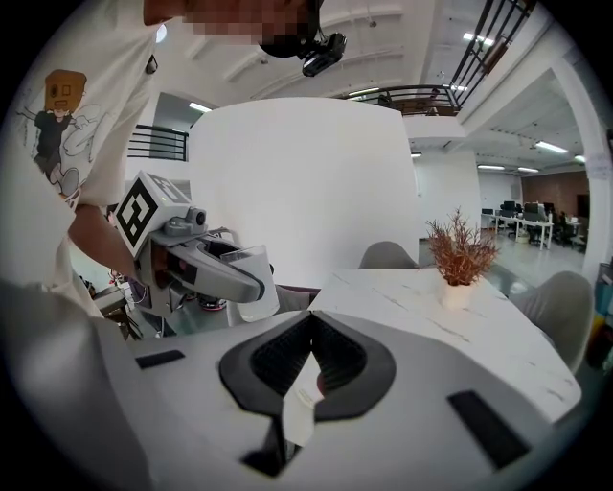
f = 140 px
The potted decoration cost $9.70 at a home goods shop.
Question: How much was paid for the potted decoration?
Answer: The potted decoration cost $9.70.

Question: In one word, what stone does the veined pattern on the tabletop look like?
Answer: Marble

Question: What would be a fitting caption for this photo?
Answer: A person works with hand-held grippers beside a table in a bright, open office.

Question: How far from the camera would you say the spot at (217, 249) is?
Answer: 18.5 cm.

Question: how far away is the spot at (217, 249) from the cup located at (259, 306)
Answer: 10.3 cm.

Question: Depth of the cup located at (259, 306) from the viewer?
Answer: 14.5 cm.

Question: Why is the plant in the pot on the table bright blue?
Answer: It isn't blue; it's reddish-brown.

